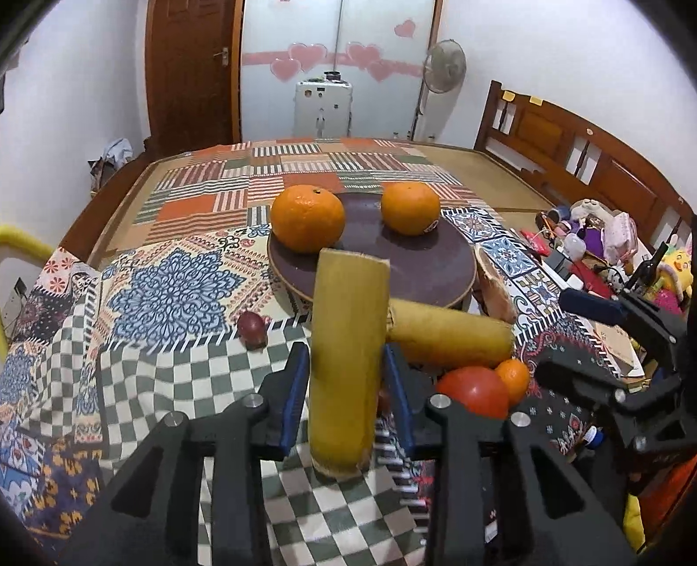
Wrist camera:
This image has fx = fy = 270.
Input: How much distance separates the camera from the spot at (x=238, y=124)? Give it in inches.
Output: around 64.3 inches
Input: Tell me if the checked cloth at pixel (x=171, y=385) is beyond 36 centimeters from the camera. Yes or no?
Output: no
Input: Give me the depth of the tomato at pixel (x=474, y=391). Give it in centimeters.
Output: around 12.4 centimeters
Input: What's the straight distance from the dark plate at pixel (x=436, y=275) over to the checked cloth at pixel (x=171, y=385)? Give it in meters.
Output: around 0.238 meters
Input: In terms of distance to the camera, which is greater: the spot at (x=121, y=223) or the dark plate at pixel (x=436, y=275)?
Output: the spot at (x=121, y=223)
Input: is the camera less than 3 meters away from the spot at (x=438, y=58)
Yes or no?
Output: yes
